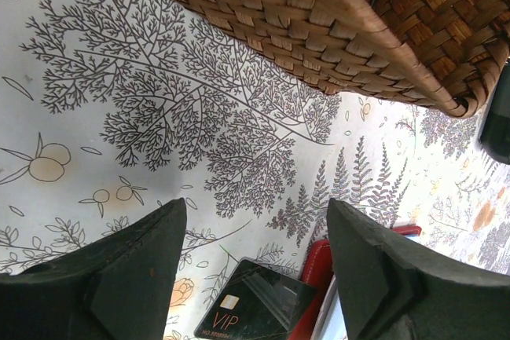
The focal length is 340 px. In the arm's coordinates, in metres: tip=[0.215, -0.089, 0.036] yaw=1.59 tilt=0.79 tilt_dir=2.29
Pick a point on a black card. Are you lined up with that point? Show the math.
Black card: at (264, 299)
Where the gripper would land if lowered straight down: (223, 184)
Error right in the image ≈ 0.026 m
Error up in the image ≈ -0.092 m
Image right, in the arm's axes = (cos(yaw), sin(yaw)) = (cos(1.59), sin(1.59)) = (-0.019, 1.000)
Image up, in the arm's axes = (-sin(yaw), cos(yaw)) = (-1.000, -0.019)
Move = error right · image right + error up · image up = 0.026 · (-0.019, 1.000) + (-0.092) · (-1.000, -0.019) = (0.092, 0.028) m
Goal = tip + move = (0.215, -0.089) + (0.092, 0.028) = (0.307, -0.061) m
Distance to move = √(0.092² + 0.028²) = 0.096 m
Lined up (within 0.02 m)? 0.096 ≥ 0.02, so no
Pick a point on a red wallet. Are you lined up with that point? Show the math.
Red wallet: at (317, 272)
Where the gripper would land if lowered straight down: (223, 184)
Error right in the image ≈ 0.073 m
Error up in the image ≈ -0.090 m
Image right, in the arm's axes = (cos(yaw), sin(yaw)) = (cos(1.59), sin(1.59)) = (-0.019, 1.000)
Image up, in the arm's axes = (-sin(yaw), cos(yaw)) = (-1.000, -0.019)
Move = error right · image right + error up · image up = 0.073 · (-0.019, 1.000) + (-0.090) · (-1.000, -0.019) = (0.089, 0.075) m
Goal = tip + move = (0.215, -0.089) + (0.089, 0.075) = (0.304, -0.014) m
Distance to move = √(0.089² + 0.075²) = 0.116 m
Lined up (within 0.02 m)? 0.116 ≥ 0.02, so no
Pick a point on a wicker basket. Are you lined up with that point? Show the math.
Wicker basket: at (276, 12)
Where the gripper would land if lowered straight down: (223, 184)
Error right in the image ≈ -0.013 m, ignoring height (the point only appears right of the landing spot because of the viewpoint)
Error up in the image ≈ 0.078 m
Image right, in the arm's axes = (cos(yaw), sin(yaw)) = (cos(1.59), sin(1.59)) = (-0.019, 1.000)
Image up, in the arm's axes = (-sin(yaw), cos(yaw)) = (-1.000, -0.019)
Move = error right · image right + error up · image up = -0.013 · (-0.019, 1.000) + 0.078 · (-1.000, -0.019) = (-0.078, -0.014) m
Goal = tip + move = (0.215, -0.089) + (-0.078, -0.014) = (0.137, -0.103) m
Distance to move = √((-0.078)² + (-0.014)²) = 0.079 m
Lined up (within 0.02 m)? 0.079 ≥ 0.02, so no
